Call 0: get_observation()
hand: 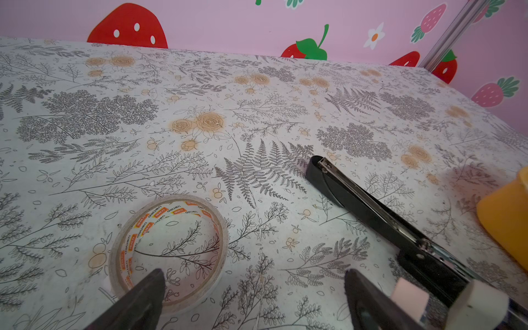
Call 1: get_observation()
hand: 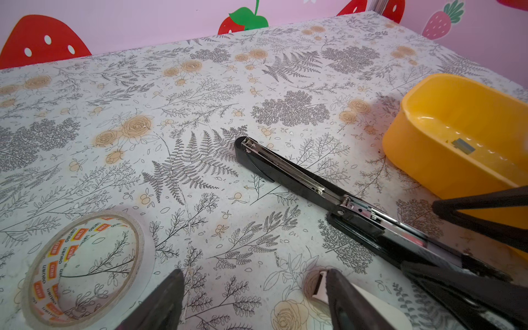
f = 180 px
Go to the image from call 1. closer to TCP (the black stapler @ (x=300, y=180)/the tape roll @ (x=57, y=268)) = black stapler
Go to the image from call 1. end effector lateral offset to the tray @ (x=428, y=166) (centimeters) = right: 20.7
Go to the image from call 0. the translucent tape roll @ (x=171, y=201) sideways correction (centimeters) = left: 7.9
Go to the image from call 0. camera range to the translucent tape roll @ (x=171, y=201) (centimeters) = 17.6
